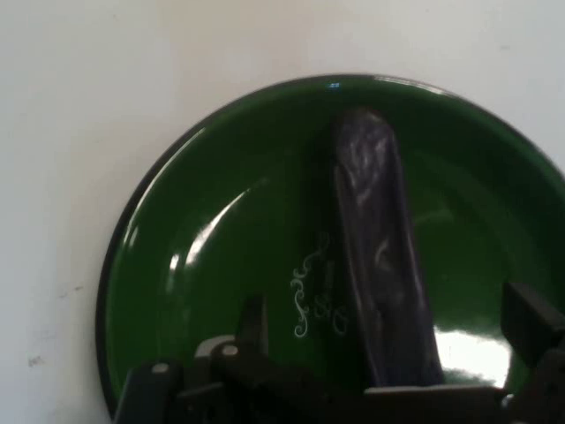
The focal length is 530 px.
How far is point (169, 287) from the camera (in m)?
0.247
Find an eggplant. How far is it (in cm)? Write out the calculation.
Position in the image: (380, 266)
Endpoints: (347, 256), (412, 243)
Size in the image = √((412 − 347)² + (256 − 243)²) = 66 px
True size ≈ 2.8 cm
Depth = focal length × true size / size in the image = 530 × 2.8 / 66 = 22.5 cm
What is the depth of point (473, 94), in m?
0.299
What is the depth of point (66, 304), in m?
0.252
